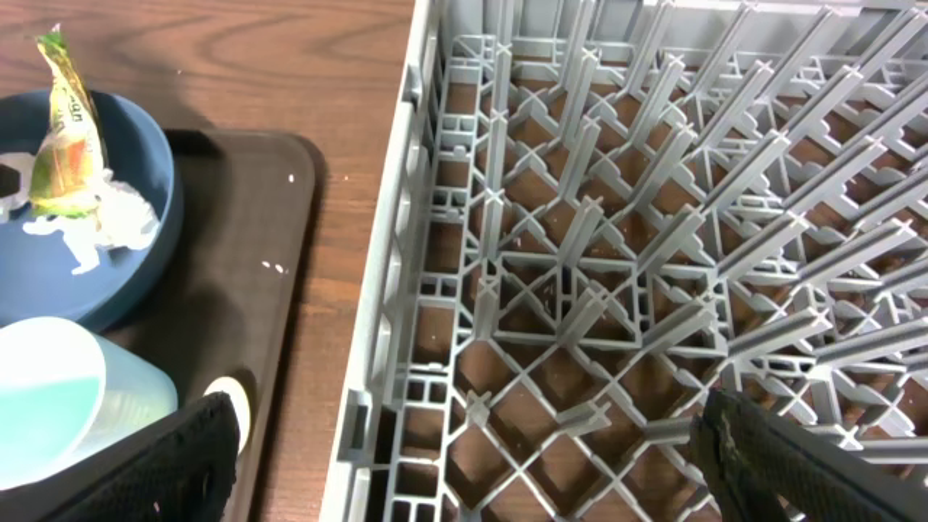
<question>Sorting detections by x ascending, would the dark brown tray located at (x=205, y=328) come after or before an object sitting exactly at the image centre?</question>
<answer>before</answer>
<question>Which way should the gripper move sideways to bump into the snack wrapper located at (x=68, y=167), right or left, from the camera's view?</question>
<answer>left</answer>
